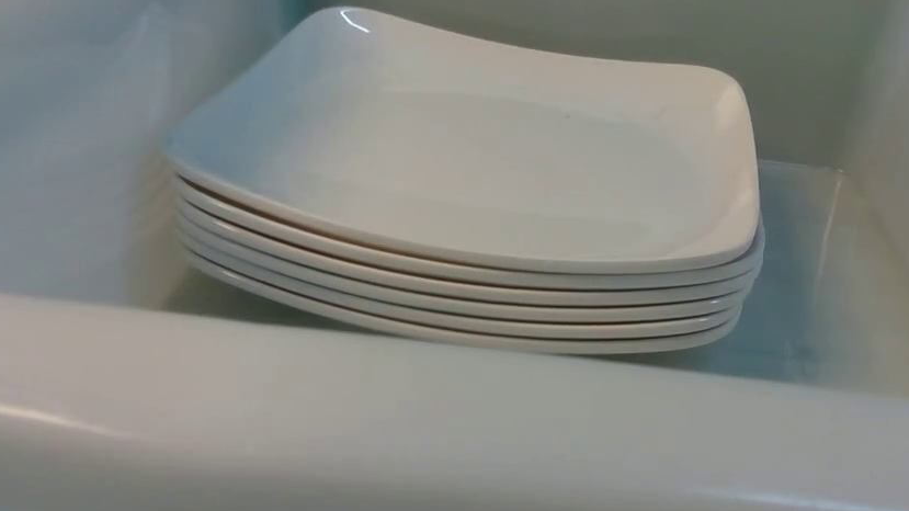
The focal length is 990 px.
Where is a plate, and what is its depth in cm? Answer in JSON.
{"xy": [447, 146], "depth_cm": 45.4}
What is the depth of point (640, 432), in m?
0.14
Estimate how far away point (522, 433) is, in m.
0.13
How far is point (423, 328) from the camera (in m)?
0.37
